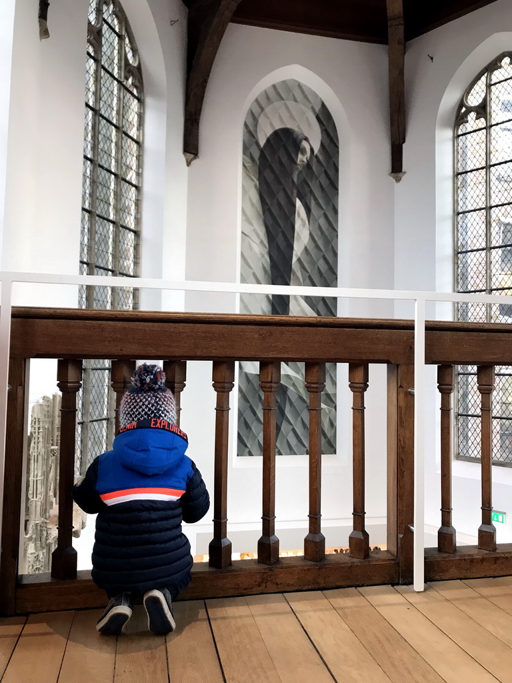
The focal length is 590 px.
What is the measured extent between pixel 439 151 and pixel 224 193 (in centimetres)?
218

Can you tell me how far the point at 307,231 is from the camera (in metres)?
5.91

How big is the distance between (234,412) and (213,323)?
391cm

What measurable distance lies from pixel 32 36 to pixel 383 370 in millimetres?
4014

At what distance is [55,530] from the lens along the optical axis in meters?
3.48

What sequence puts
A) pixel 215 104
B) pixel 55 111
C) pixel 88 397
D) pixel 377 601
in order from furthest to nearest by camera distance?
pixel 215 104, pixel 88 397, pixel 55 111, pixel 377 601

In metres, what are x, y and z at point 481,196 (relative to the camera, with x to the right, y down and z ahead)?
(2.20, -1.42, 5.73)

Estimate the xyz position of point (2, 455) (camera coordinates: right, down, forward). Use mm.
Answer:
(-647, 290, 1493)

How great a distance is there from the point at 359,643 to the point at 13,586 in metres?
0.89

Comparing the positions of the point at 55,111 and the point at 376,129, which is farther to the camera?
the point at 376,129

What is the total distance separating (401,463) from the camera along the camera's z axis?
5.88 feet

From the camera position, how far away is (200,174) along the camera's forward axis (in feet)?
17.9

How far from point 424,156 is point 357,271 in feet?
4.34

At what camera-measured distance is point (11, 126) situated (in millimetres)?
3262

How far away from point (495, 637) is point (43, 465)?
263 centimetres

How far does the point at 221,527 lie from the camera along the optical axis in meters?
1.68

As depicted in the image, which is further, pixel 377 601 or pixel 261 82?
pixel 261 82

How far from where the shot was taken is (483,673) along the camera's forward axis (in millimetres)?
1263

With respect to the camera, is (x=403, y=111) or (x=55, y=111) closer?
(x=55, y=111)

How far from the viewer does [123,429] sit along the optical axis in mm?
1495

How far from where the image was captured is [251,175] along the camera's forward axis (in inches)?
227

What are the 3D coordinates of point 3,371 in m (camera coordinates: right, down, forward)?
(-0.65, 0.08, 1.50)

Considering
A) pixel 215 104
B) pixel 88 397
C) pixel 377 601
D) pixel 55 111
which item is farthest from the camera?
pixel 215 104
